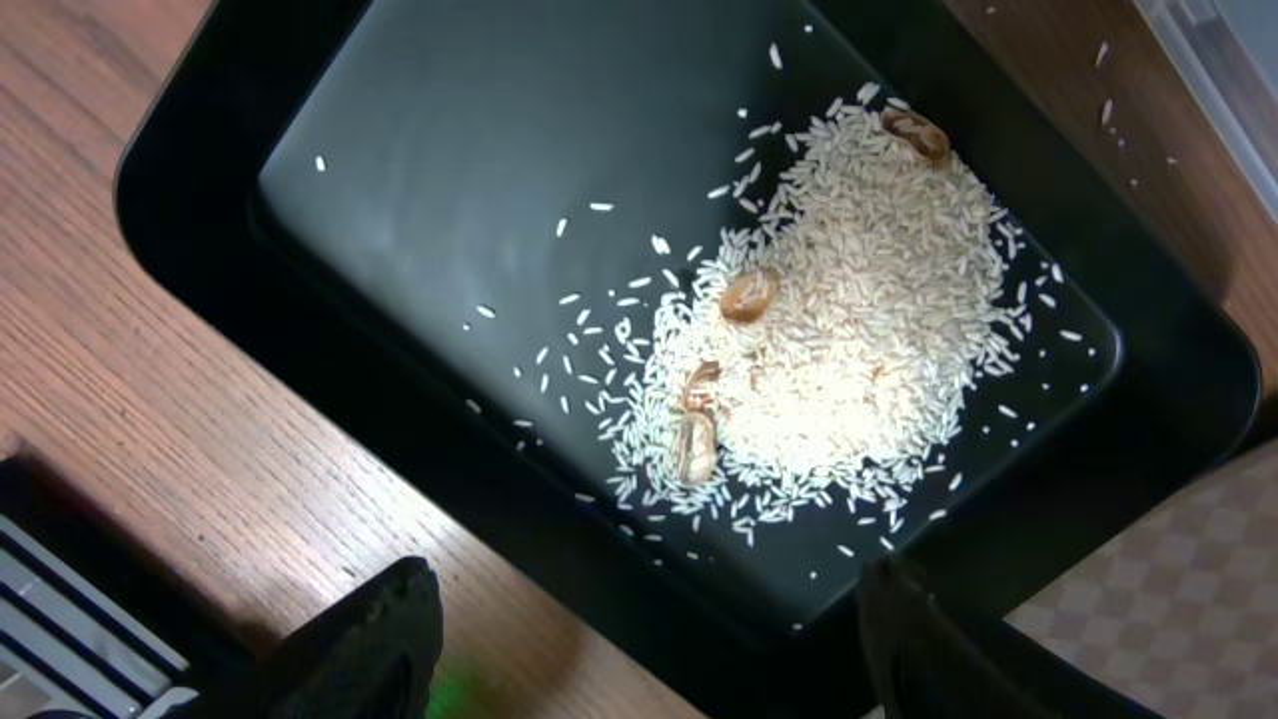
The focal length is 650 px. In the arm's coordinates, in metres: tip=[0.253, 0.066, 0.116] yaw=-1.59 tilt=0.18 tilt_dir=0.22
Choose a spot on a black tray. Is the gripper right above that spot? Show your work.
Black tray: pixel (1155, 428)
Where the gripper would land: (657, 359)
Gap right in the picture: about 0.147 m
Gap up in the picture: about -0.011 m
Picture right, in the arm's axes = (cos(yaw), sin(yaw)) = (cos(-1.59), sin(-1.59)) = (-0.019, -1.000)
Picture up, in the arm's axes = (-sin(yaw), cos(yaw)) = (1.000, -0.019)
Move = gap right * picture right + gap up * picture up = 0.147 * (-0.019, -1.000) + (-0.011) * (1.000, -0.019) = (-0.014, -0.147) m
Target = tip + move = (0.253, 0.066) + (-0.014, -0.147) = (0.239, -0.081) m
Length of the move = sqrt((-0.014)^2 + (-0.147)^2) = 0.148 m
Lined up (within 0.02 m)? 0.148 >= 0.02, so no
